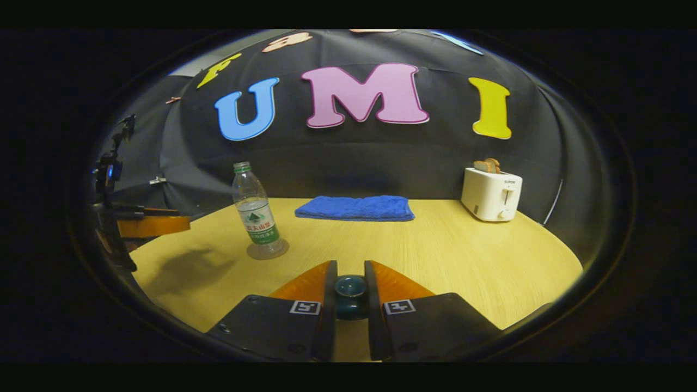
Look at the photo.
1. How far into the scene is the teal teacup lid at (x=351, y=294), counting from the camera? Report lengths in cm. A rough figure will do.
10 centimetres.
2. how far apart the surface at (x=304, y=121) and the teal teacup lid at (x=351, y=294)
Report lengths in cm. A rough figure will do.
53 centimetres.
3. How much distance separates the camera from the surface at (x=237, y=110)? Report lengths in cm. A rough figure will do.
39 centimetres.
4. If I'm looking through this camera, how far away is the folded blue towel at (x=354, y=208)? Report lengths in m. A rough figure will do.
0.48 metres.
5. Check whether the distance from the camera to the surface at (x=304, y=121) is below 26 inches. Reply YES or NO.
YES.
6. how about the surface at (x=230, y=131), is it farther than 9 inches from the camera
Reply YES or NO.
YES.
